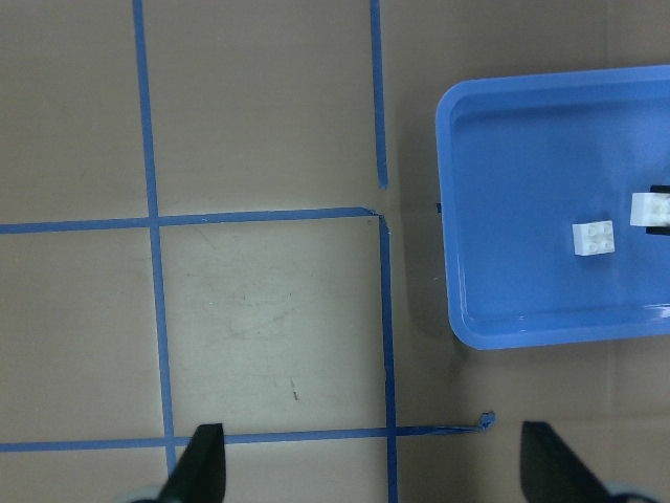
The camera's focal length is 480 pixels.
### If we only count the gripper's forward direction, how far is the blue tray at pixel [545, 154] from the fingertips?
13.8 inches

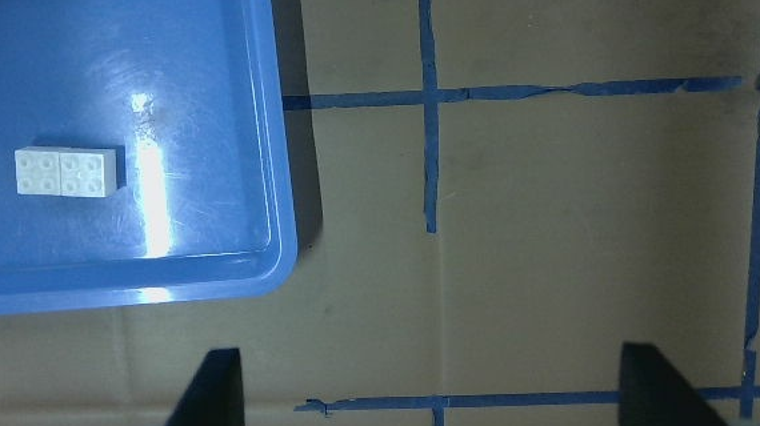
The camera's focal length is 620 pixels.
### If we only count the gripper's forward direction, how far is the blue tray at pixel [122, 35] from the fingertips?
11.6 inches

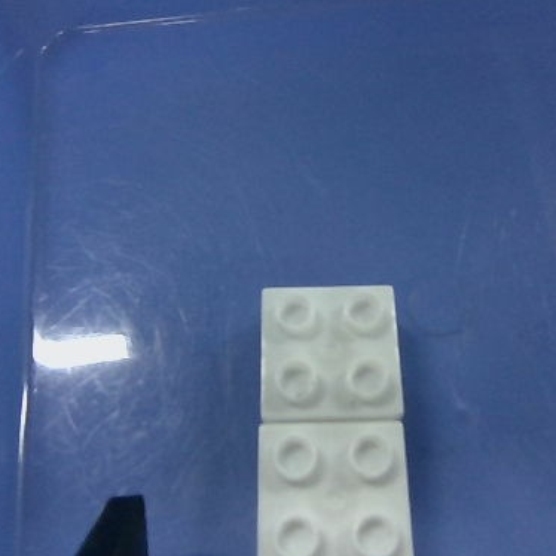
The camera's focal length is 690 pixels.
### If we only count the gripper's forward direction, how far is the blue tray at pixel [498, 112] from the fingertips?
2.5 inches

